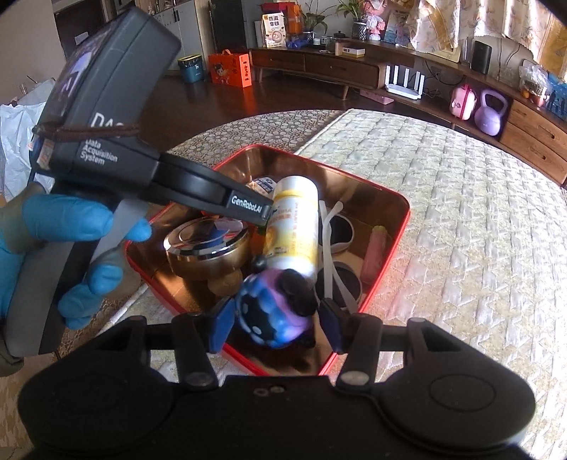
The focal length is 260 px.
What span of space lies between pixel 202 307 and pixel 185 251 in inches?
2.13

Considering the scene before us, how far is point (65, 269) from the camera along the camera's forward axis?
0.105 m

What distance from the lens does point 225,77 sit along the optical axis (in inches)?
79.20

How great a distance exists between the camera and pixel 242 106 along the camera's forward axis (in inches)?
66.53

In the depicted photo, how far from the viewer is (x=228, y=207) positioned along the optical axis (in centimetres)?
13.1

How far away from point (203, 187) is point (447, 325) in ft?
0.731

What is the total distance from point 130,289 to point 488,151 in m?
0.618

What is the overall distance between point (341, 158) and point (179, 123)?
1673 millimetres

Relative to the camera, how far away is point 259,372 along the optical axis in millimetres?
131

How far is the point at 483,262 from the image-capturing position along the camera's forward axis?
227 mm

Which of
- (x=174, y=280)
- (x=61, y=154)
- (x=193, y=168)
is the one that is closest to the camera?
(x=61, y=154)

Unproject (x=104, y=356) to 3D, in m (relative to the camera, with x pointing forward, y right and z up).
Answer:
(0.057, -0.048, -0.032)

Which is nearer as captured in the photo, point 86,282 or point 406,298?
point 86,282

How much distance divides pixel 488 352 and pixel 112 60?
0.319 metres

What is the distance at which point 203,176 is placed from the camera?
0.369ft

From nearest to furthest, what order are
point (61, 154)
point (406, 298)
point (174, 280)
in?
point (61, 154), point (406, 298), point (174, 280)

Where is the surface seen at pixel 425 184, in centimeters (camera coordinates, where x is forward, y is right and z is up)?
(31.1, 19.8, 7.8)

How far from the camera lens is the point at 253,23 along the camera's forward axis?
5.384 feet

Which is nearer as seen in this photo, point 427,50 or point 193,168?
point 193,168

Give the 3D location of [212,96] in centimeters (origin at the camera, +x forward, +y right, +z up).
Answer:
(191.4, -54.8, 121.2)

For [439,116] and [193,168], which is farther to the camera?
[439,116]

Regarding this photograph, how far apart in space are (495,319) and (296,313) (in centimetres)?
21.5

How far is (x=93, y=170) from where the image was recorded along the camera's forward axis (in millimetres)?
81
